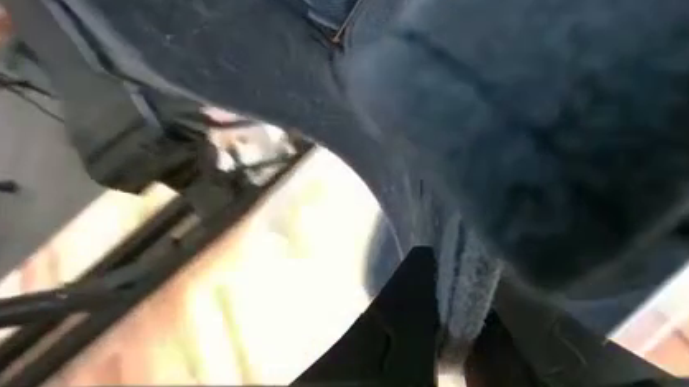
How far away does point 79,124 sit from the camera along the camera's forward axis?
1.413 ft

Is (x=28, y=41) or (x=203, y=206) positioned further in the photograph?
(x=203, y=206)

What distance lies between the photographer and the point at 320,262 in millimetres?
469

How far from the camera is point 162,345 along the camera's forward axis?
528 mm

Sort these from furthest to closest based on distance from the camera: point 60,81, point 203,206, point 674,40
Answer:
point 203,206 → point 60,81 → point 674,40

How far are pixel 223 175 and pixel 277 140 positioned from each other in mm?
61

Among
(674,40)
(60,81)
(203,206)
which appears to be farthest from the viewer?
(203,206)

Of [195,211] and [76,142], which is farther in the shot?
[195,211]

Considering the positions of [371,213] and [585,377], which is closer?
[585,377]

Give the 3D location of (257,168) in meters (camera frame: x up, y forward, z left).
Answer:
(0.024, 0.530, 0.082)

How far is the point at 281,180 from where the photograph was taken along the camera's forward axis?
1.758ft

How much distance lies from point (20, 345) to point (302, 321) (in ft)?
1.180

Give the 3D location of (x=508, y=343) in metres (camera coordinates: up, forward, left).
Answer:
(-0.019, 0.068, -0.021)

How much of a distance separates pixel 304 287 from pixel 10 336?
37.3cm

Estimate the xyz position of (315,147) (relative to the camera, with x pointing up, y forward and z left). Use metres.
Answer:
(0.046, 0.535, 0.027)

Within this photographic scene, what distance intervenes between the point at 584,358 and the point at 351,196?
0.425 metres

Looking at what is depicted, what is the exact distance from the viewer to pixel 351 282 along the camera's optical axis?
44.3 centimetres

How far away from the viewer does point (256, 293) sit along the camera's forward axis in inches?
19.45

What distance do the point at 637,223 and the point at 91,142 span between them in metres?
0.443

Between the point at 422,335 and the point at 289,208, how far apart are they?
45.7cm

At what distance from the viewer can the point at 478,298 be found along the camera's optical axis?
0.076 m

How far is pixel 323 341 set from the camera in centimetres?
43.3

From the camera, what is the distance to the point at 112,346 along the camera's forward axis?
22.22 inches
